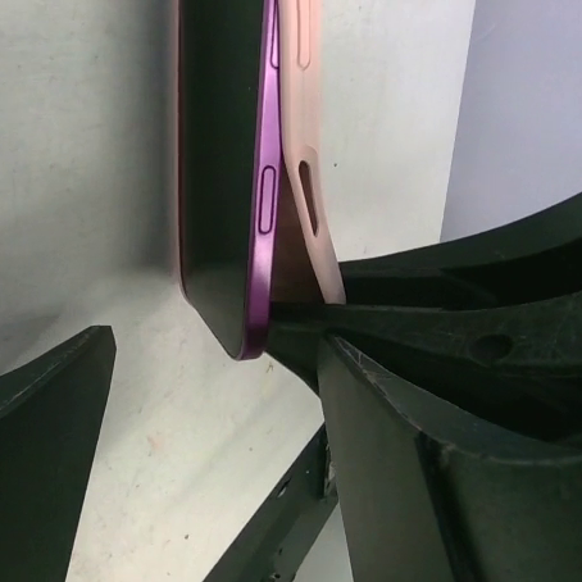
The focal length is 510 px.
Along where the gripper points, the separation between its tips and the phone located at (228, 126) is 0.044 metres.
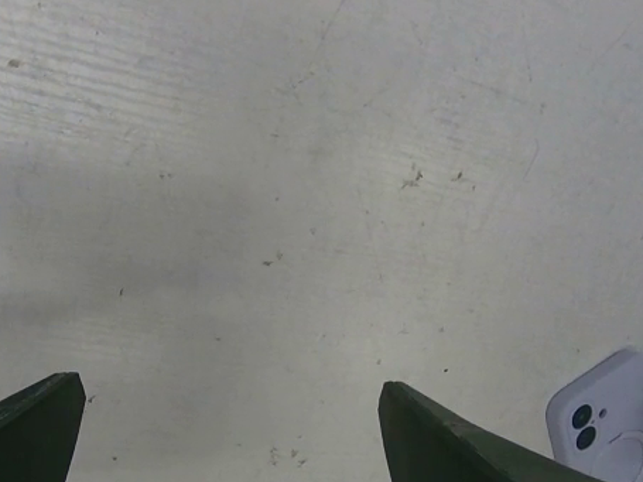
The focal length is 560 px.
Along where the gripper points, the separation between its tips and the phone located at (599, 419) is 0.101 metres.
